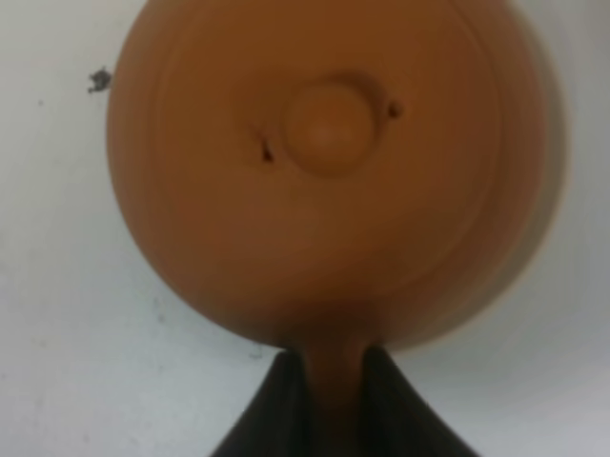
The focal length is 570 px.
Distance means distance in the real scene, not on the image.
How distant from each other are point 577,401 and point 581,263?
0.036 meters

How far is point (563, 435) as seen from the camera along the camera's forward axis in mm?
151

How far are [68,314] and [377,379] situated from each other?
0.339ft

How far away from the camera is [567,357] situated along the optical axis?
0.151 metres

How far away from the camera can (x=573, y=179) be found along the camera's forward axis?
151 millimetres

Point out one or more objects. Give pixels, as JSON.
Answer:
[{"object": "loop handle", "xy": [333, 380]}]

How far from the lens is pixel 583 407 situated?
0.151 meters

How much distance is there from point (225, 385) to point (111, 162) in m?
0.069

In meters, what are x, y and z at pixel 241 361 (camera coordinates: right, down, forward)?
(-0.017, 0.036, 0.161)

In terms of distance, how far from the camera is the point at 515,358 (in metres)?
0.153

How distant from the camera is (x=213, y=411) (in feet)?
0.528

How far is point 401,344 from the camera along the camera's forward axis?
15.2 centimetres

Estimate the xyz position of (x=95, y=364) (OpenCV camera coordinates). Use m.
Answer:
(-0.059, 0.038, 0.165)

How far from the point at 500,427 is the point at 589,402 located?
0.024 meters

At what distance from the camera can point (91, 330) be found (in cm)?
16.5
